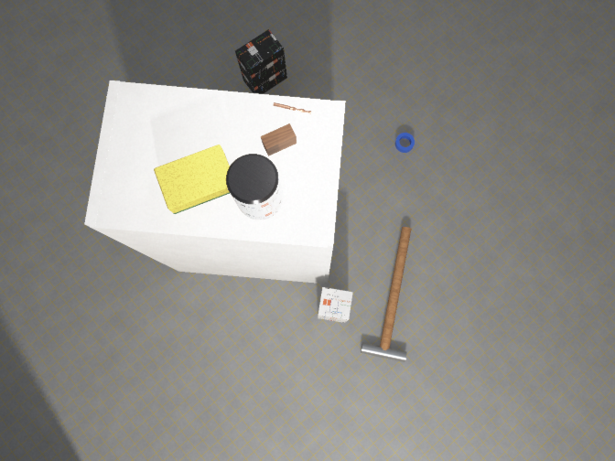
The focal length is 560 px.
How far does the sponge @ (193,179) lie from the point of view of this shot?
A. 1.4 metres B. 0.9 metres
B
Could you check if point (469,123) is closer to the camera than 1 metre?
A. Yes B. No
B
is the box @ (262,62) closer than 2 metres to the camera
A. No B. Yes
B
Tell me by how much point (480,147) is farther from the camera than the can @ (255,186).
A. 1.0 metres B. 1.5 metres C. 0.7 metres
C
